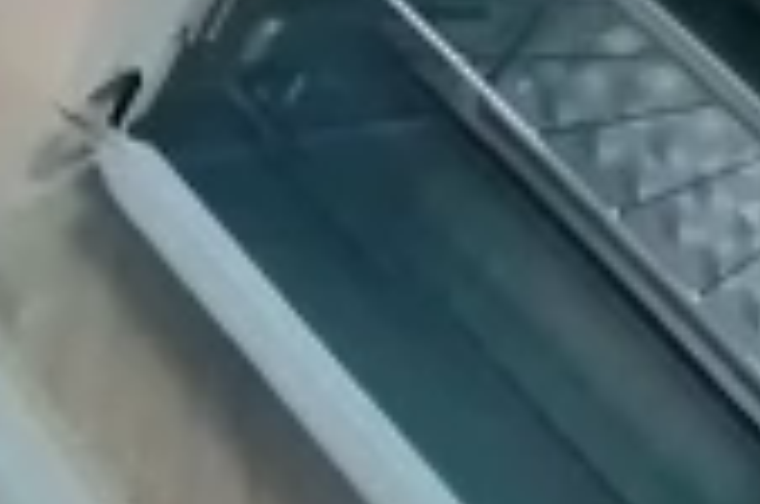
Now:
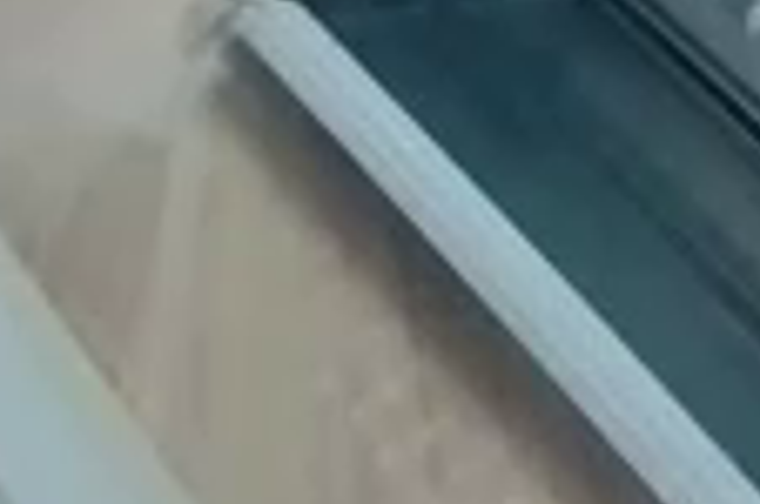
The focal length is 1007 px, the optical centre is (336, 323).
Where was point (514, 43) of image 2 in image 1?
[367, 178]
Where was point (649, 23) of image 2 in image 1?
[503, 159]
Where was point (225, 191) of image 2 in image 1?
[76, 327]
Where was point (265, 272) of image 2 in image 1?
[106, 414]
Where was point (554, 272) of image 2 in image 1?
[385, 415]
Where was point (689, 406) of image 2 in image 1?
out of view
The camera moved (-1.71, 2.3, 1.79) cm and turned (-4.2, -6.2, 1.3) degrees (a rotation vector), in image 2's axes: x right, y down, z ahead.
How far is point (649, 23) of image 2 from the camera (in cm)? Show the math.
Same point in image 1: (503, 159)
Lens distortion: too large to triangulate
Estimated depth ≈ 51.2 cm
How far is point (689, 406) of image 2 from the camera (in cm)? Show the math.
Same point in image 1: out of view, so can't triangulate
Estimated depth ≈ 31.5 cm
